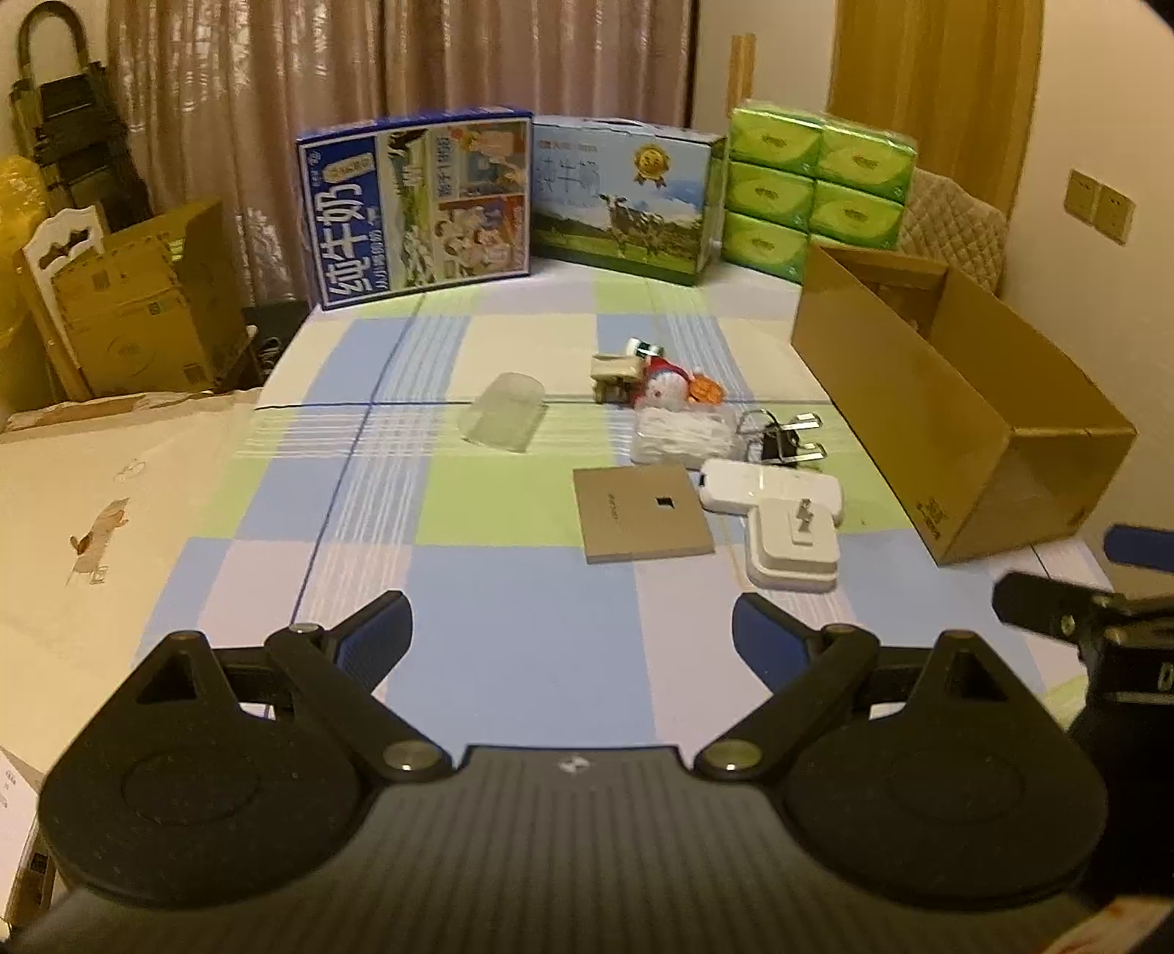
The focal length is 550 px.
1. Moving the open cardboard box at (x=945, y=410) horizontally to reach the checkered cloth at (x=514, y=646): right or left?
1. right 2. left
2.
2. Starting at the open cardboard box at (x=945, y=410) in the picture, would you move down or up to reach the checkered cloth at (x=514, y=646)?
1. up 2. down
2.
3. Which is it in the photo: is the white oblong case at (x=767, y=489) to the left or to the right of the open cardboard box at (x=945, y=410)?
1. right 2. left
2.
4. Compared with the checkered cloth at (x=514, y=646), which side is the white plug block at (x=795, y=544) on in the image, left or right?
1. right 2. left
1.
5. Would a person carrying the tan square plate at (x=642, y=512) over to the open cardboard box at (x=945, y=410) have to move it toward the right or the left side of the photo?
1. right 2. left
1.
